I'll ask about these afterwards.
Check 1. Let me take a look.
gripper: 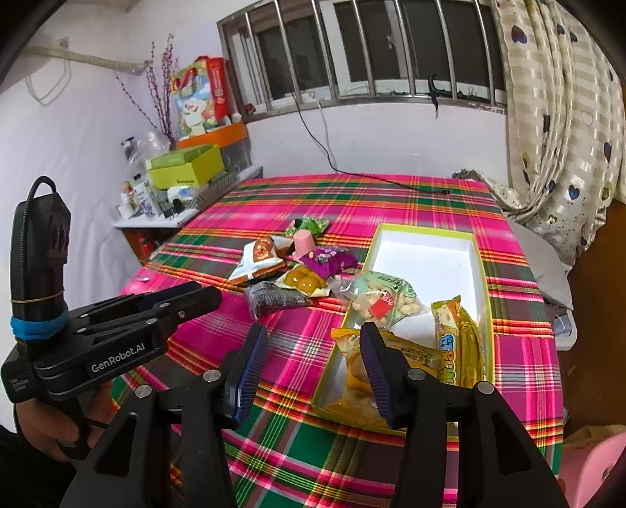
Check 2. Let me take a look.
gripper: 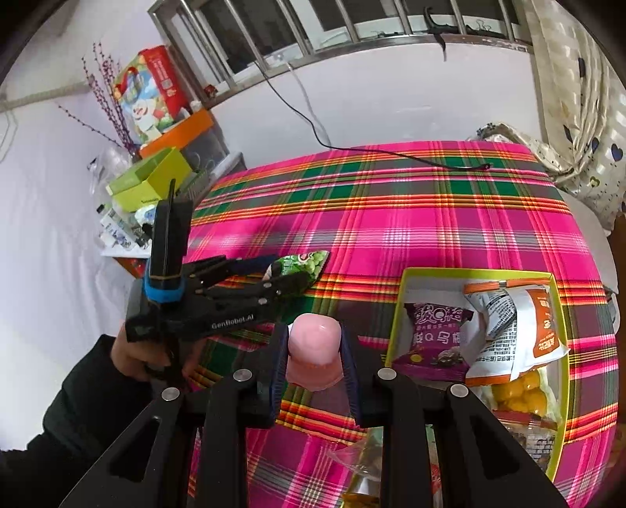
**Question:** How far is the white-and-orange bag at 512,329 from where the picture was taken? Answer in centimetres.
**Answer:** Its depth is about 11.1 cm.

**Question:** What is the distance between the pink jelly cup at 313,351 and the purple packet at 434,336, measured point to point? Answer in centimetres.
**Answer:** The distance is about 9.3 cm.

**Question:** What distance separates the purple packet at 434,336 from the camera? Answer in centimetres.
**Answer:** 15.0 cm, roughly.

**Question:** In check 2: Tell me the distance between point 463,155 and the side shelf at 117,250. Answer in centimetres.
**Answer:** Estimated: 110.3 cm.

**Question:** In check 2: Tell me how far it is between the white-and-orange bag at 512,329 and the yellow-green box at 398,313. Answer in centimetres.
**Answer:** My estimate is 9.1 cm.

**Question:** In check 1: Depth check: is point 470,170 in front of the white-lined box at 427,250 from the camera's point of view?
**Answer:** no

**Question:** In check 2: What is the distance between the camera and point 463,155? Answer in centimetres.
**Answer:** Roughly 32.4 cm from the viewpoint.

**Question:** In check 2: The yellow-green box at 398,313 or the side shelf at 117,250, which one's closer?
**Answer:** Closer: the yellow-green box

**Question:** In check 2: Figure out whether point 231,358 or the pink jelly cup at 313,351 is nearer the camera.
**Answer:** The pink jelly cup at 313,351 is nearer.

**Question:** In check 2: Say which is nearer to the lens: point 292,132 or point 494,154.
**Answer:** Closer: point 494,154

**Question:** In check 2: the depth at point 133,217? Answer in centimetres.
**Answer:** Its depth is about 62.5 cm.

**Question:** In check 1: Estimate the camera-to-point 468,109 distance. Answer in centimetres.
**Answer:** 52.5 cm or so.

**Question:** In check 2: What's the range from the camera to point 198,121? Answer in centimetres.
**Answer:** The depth is 61.9 cm.

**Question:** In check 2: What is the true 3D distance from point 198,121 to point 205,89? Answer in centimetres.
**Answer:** Best guess: 16.2 cm.

